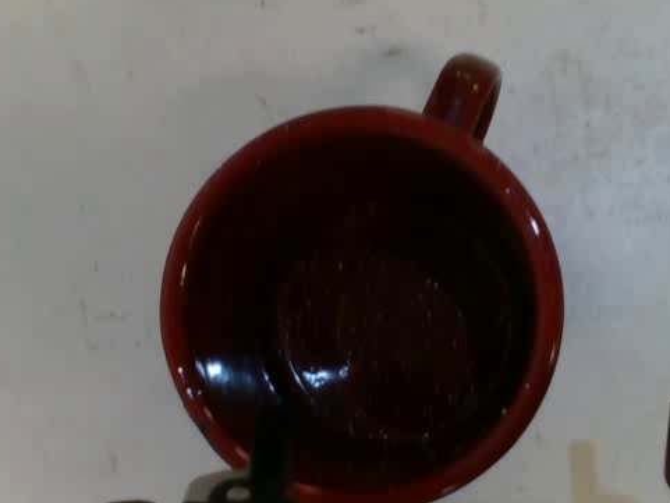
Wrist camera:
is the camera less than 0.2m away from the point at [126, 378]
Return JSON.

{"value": false}

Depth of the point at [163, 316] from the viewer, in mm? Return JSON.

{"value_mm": 214}

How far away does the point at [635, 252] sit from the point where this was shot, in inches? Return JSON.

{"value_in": 10.9}

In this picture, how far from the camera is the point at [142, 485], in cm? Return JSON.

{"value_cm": 29.9}

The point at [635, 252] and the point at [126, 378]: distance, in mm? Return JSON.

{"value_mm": 182}

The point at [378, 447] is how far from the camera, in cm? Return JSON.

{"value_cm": 26.8}

